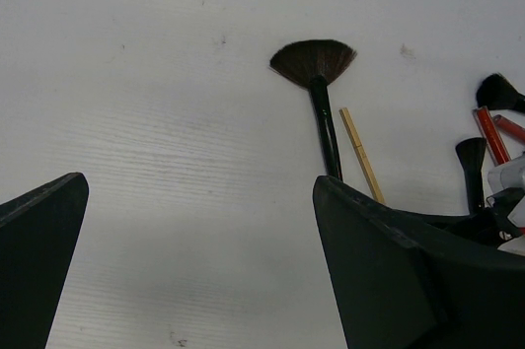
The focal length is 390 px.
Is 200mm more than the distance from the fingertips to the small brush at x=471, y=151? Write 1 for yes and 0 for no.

0

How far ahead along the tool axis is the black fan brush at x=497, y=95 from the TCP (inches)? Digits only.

7.9

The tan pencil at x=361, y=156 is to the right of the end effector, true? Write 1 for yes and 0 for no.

1

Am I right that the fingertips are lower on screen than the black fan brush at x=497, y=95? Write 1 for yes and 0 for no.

1

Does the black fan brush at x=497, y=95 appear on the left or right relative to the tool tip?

right

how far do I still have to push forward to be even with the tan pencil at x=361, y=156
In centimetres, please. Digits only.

14.0

